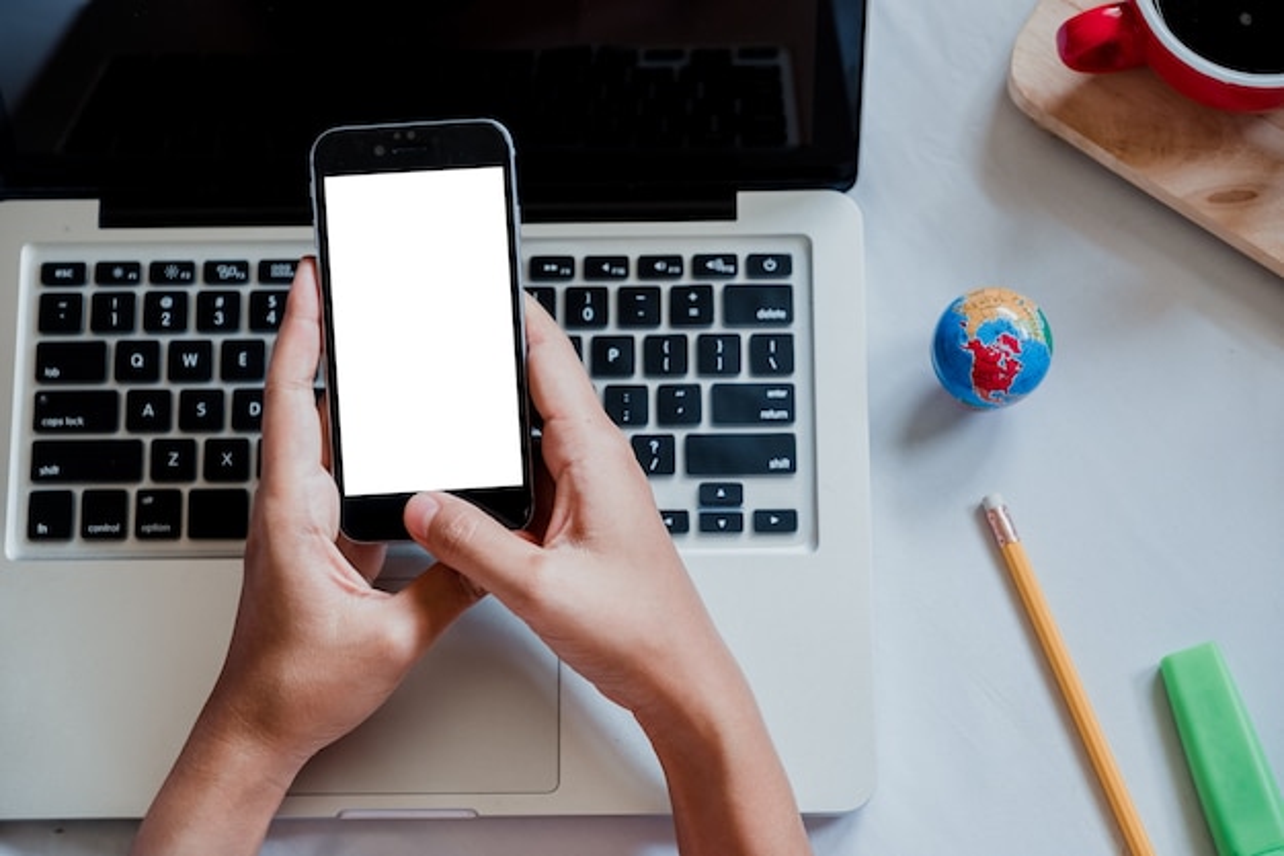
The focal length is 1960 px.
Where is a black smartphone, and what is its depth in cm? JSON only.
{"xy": [423, 321], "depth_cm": 67.7}
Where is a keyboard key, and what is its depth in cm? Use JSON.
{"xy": [87, 460], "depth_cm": 70.9}
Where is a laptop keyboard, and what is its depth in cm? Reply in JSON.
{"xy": [220, 317], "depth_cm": 71.7}
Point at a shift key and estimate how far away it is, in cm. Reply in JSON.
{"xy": [741, 454], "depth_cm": 70.4}
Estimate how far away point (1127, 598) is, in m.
0.72
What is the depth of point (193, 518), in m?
0.71
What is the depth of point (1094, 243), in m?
0.75
